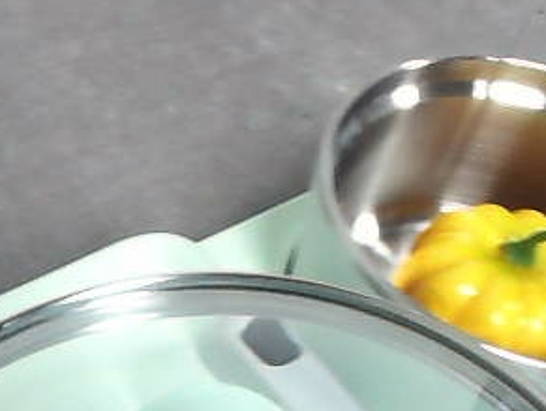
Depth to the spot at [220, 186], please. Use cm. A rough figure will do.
Looks like 50 cm.
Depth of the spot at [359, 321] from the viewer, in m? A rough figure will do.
Somewhere near 0.18 m.
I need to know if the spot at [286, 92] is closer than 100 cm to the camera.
Yes
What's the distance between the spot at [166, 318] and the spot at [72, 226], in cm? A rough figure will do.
I'd say 28 cm.
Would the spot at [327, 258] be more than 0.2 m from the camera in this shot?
Yes
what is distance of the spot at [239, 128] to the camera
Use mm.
Somewhere near 530 mm.
